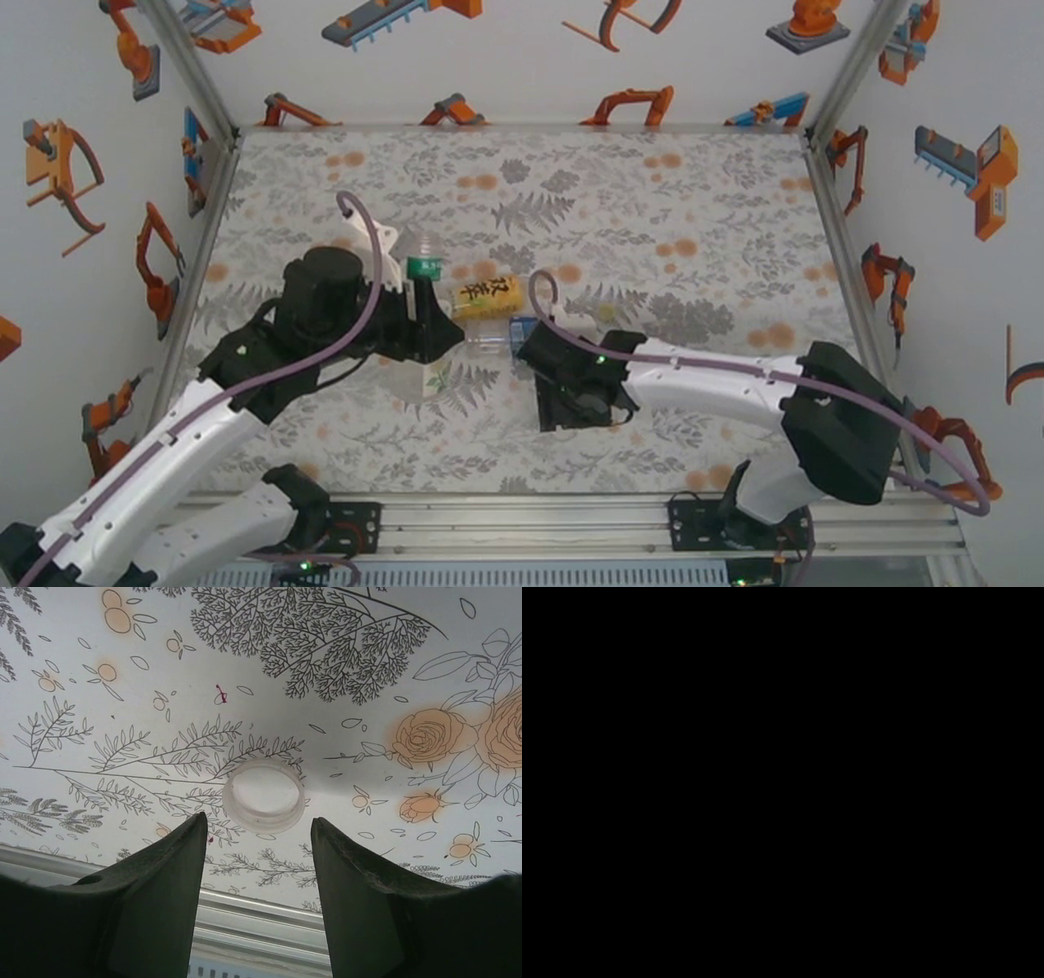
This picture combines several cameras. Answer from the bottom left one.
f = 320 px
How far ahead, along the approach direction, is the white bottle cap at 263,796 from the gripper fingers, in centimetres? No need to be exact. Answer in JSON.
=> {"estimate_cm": 2}
